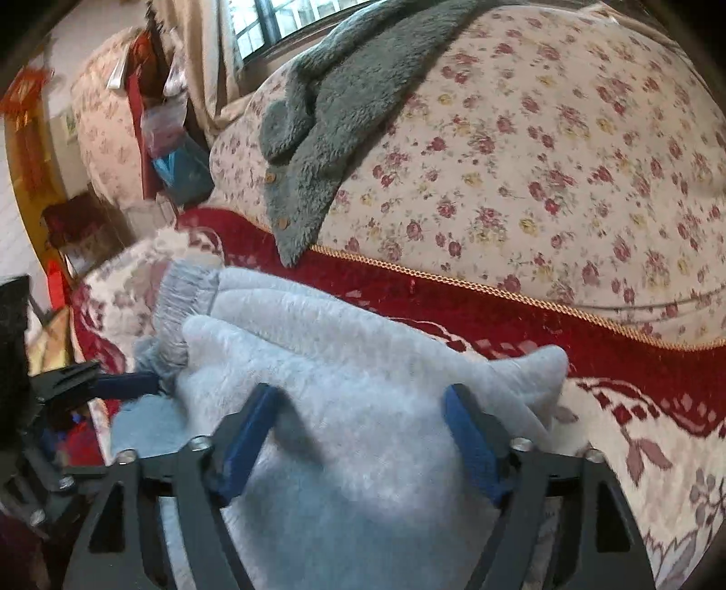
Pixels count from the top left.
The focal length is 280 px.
Tell me the distance from the camera to the pants at (340, 345). Round it.
Roughly 14 centimetres

What distance is pixel (504, 141) from the camera at? Round it.
Roughly 30 centimetres

How far is pixel (435, 364) from where the picture was taken? Round it.
Roughly 12 centimetres

How far off is the pants at (340, 345) from pixel (435, 364)? Round it.
Roughly 5 centimetres

Is pixel (176, 378) further away from the camera than pixel (420, 454)?
Yes

Depth-wise, pixel (389, 364) or pixel (333, 441): which comes first?
Pixel (333, 441)

For this image, determine the depth of pixel (352, 387). Round it.
Roughly 12 centimetres

